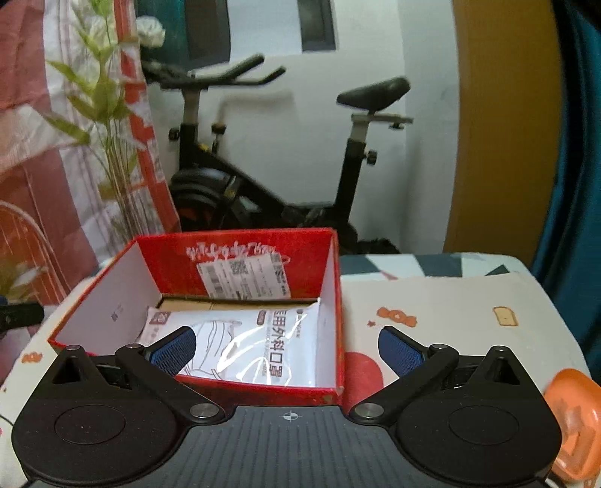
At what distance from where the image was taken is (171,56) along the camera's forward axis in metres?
1.065

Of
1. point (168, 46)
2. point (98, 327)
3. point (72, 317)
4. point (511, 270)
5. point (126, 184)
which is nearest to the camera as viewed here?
point (72, 317)

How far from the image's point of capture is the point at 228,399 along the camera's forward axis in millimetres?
189

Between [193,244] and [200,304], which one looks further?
[200,304]

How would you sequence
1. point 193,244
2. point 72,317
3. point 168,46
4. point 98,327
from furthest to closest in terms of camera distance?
point 168,46 → point 193,244 → point 98,327 → point 72,317

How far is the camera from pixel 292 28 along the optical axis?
0.937 metres

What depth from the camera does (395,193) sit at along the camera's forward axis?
46.69 inches

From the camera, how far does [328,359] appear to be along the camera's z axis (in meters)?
0.224

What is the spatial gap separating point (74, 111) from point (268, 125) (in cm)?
80.7

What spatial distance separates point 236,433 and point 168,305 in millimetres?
436

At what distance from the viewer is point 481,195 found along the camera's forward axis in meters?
0.546

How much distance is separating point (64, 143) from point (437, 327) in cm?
80.6

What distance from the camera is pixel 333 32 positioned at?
90.8 cm

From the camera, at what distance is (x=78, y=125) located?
18.43 inches

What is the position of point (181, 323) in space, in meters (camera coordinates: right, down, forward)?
(-0.142, 0.082, 0.354)

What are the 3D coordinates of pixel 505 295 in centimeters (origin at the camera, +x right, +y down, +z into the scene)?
(37.7, 5.8, 37.4)

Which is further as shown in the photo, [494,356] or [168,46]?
[168,46]

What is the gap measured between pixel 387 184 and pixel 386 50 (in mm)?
606

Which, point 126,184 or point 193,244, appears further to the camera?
point 126,184

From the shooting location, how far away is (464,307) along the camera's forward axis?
0.373 m

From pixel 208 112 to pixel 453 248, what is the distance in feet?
3.625

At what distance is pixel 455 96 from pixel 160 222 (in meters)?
0.940

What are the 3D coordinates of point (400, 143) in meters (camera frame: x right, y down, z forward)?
(0.489, -0.513, 1.059)
